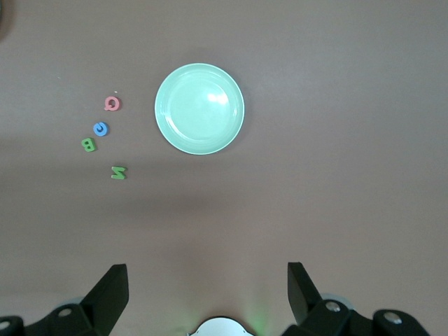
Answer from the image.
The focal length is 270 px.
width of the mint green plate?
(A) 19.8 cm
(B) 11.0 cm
(A)
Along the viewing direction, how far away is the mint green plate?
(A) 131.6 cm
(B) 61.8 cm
(B)
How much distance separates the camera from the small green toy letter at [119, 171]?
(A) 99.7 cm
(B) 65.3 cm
(B)
